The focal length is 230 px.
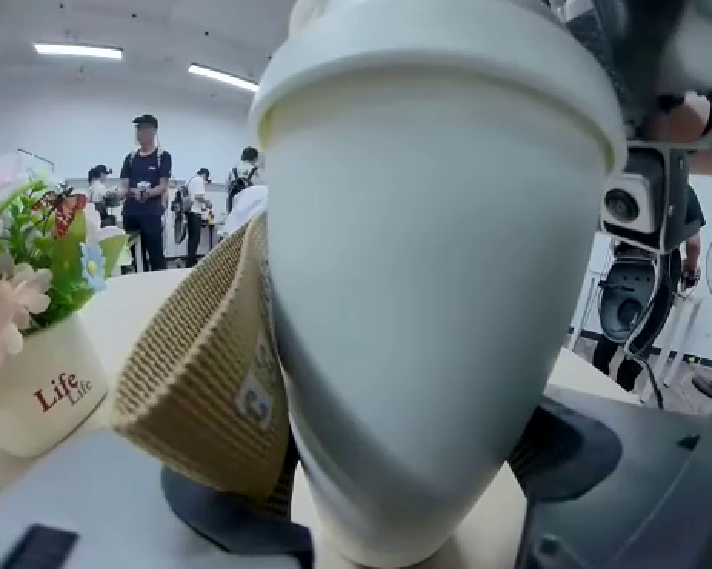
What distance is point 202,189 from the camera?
346.5 cm

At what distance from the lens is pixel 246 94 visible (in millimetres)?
3575

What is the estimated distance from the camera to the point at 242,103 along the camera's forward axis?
385.0 cm

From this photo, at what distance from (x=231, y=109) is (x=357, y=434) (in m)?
5.667

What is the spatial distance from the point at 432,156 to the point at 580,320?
2789mm

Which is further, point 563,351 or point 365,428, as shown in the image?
point 563,351

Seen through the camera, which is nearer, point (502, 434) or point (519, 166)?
point (519, 166)

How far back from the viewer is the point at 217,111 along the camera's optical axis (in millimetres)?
3615

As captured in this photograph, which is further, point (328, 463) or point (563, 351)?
point (563, 351)

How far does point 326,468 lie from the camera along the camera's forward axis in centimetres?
8.2

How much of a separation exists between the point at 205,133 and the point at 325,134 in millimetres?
5359

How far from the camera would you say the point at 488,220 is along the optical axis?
3.8 cm

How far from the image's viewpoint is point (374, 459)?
0.066 metres

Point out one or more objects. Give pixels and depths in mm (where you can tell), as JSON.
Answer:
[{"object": "bare wall", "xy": [202, 114]}, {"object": "brown corrugated sleeve", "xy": [202, 374]}, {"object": "white travel cup", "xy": [432, 294], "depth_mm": 45}]

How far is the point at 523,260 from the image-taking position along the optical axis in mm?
40

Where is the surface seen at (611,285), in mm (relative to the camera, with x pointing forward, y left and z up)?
(943, -1602, -30)

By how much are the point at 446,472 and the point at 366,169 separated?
95mm

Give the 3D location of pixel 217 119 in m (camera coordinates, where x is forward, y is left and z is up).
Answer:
(3.676, 2.790, 3.073)
